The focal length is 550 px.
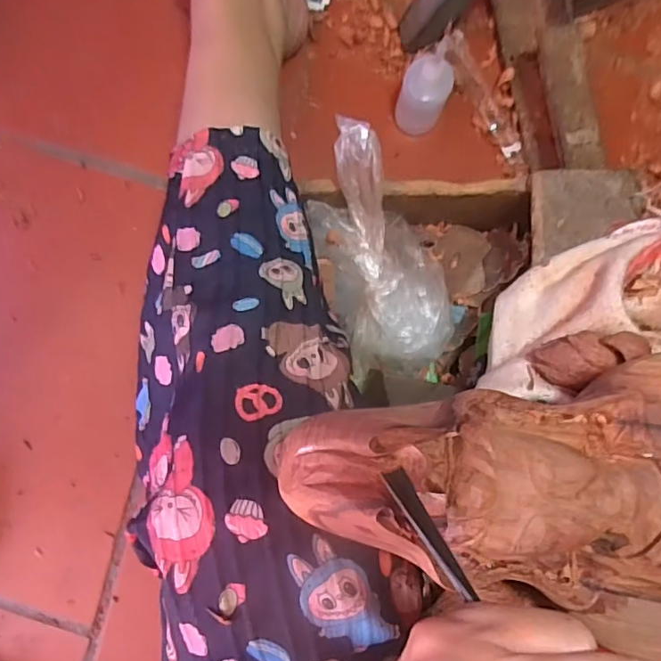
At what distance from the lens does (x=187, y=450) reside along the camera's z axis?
22.1cm

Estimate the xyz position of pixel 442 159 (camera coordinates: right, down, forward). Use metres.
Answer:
(0.086, -0.128, 0.508)

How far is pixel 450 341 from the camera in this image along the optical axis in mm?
425

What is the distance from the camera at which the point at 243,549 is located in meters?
0.203

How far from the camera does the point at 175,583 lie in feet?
0.669

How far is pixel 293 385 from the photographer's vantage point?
0.819 feet

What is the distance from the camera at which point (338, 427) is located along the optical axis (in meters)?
0.187

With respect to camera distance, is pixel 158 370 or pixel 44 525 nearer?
pixel 158 370

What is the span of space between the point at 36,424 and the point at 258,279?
0.304 m

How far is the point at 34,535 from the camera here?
0.447 meters

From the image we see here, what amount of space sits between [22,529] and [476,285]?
43.5cm

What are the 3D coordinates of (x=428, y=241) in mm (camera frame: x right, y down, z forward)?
(67, -54, 429)

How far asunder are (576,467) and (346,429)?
0.090 meters

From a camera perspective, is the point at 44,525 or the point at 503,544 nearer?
the point at 503,544

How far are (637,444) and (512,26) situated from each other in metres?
0.389

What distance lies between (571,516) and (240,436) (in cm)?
13.0

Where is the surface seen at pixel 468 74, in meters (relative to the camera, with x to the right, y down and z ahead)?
(0.102, -0.188, 0.507)

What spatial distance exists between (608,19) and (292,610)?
0.516 meters

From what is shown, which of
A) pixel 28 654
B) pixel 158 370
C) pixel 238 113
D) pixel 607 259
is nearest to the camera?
pixel 158 370

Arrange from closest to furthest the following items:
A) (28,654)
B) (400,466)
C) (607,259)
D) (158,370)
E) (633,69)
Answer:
(400,466) → (158,370) → (607,259) → (28,654) → (633,69)

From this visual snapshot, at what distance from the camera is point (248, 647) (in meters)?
0.203

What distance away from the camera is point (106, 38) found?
507 millimetres

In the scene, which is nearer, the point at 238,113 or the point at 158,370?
the point at 158,370
